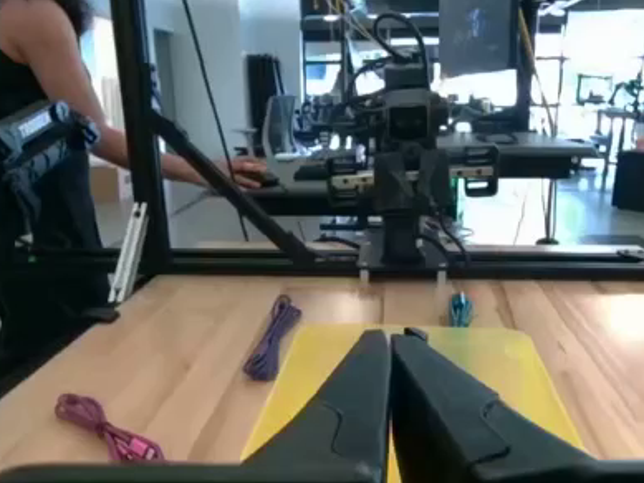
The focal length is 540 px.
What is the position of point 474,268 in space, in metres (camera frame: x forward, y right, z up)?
(0.756, 0.217, -0.039)

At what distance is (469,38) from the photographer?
123.1 centimetres

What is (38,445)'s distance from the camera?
40.9cm

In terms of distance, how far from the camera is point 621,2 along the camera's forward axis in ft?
16.296

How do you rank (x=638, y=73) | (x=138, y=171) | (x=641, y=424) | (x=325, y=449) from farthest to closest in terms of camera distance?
1. (x=638, y=73)
2. (x=138, y=171)
3. (x=641, y=424)
4. (x=325, y=449)

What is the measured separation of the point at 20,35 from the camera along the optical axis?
852 millimetres

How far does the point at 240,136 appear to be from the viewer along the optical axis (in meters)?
5.725

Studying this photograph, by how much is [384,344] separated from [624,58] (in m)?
5.914

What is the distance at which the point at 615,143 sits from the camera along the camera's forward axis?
204.80 inches

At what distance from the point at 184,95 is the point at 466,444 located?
19.465ft

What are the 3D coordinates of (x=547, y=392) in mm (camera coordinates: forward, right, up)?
(442, 190, -128)

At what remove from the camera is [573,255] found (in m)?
0.803

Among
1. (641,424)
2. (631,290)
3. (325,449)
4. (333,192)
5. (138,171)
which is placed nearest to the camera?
(325,449)

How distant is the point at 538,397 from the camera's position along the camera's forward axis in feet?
1.428

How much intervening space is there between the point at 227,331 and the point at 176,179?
0.323m

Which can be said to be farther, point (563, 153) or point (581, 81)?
point (581, 81)

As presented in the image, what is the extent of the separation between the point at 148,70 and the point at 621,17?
5482 millimetres

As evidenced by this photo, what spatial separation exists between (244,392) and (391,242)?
35.7 centimetres

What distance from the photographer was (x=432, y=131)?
0.573m

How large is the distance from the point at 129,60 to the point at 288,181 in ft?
1.673

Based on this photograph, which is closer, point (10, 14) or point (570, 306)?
point (570, 306)

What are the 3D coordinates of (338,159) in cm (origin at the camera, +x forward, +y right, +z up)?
(59.8, 1.9, 9.0)

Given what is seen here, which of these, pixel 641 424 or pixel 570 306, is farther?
pixel 570 306
